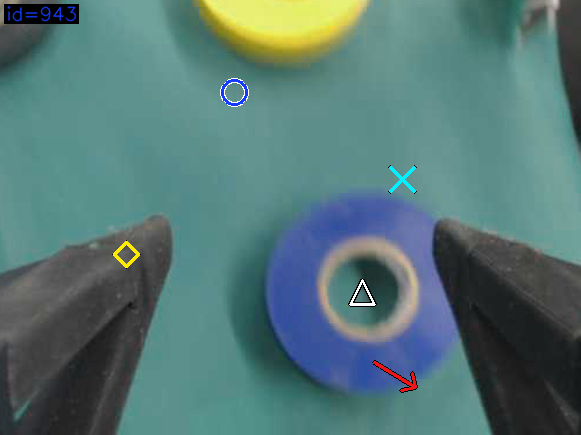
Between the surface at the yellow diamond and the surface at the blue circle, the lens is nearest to the surface at the yellow diamond.
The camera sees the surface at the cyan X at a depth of 30.8 cm.
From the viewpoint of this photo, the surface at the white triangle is 29.3 cm away.
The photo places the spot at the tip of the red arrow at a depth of 28.9 cm.
